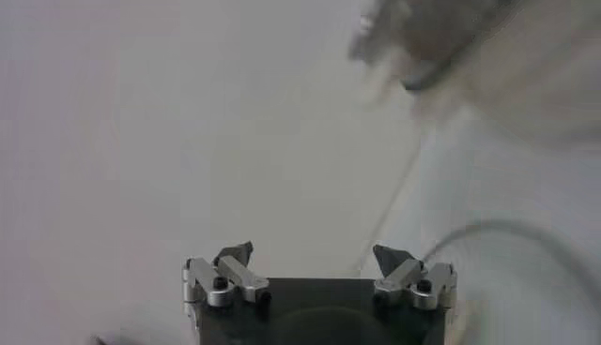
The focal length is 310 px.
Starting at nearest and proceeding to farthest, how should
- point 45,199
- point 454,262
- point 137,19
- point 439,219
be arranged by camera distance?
point 454,262 < point 439,219 < point 137,19 < point 45,199

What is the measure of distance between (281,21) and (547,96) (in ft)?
1.462

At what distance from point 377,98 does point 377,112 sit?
1.05 inches

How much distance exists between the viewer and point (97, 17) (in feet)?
1.834

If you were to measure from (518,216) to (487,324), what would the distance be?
4.18 inches

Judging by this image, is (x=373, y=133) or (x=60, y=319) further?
(x=60, y=319)

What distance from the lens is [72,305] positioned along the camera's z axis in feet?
2.152

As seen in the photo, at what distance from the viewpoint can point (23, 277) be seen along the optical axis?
647 mm

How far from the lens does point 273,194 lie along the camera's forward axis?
61.8 centimetres

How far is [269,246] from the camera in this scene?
633 mm

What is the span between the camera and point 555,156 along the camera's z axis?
27.8 centimetres

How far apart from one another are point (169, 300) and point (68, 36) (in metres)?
0.552

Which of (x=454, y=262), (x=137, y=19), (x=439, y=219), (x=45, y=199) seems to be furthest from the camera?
(x=45, y=199)

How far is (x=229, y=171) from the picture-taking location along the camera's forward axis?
2.008ft

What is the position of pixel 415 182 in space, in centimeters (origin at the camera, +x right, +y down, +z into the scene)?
(19.7, 1.5, 53.5)

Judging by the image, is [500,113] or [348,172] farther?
[348,172]

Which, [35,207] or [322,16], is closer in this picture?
[322,16]

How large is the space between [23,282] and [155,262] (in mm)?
289

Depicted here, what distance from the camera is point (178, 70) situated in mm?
576

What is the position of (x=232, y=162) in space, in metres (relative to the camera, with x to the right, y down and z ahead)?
(-0.137, -0.022, 0.610)

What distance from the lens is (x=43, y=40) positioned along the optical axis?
22.30 inches

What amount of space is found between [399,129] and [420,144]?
5.5 centimetres

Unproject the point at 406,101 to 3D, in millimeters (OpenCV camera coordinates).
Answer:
(200, -138, 592)
